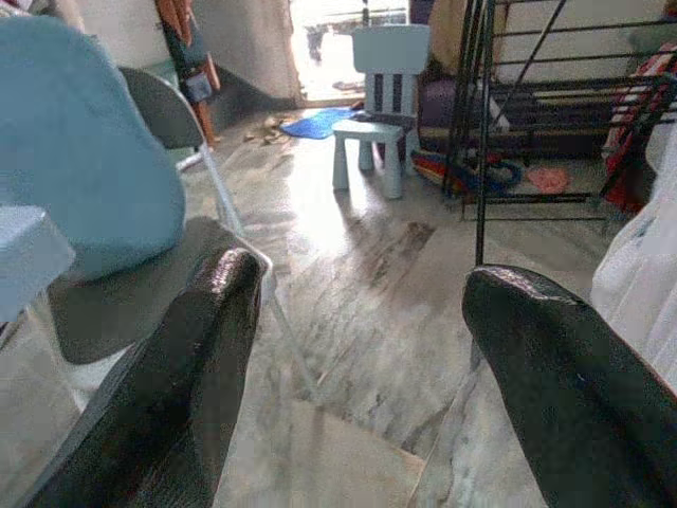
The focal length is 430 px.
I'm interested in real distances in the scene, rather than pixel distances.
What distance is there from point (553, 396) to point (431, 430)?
0.95 meters

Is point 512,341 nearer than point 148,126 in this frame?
Yes

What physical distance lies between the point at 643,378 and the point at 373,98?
1954 mm

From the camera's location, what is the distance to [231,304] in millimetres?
77

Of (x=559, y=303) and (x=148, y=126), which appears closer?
(x=559, y=303)

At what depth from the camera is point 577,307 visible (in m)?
0.07

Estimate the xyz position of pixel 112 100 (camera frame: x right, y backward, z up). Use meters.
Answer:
(-0.429, -0.795, 0.287)

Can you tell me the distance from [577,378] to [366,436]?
0.95m

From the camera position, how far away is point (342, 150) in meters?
1.81

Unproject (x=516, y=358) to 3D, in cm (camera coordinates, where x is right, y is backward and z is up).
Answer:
(3.3, -8.2, -2.0)

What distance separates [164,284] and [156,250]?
10.6cm

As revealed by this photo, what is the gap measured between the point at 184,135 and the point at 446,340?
31.71 inches

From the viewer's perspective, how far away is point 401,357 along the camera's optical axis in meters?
1.11

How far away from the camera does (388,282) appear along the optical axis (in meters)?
1.35

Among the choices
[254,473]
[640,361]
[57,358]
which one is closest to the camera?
[640,361]

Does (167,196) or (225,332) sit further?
(167,196)

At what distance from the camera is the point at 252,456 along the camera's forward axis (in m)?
0.93

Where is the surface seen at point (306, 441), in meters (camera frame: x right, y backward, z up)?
(-0.083, -0.943, -0.409)

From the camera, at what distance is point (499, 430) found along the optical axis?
0.92 metres

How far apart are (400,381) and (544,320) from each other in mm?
1024

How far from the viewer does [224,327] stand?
0.07m

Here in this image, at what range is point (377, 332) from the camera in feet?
3.89

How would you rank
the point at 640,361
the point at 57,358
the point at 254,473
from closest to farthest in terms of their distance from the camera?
1. the point at 640,361
2. the point at 57,358
3. the point at 254,473
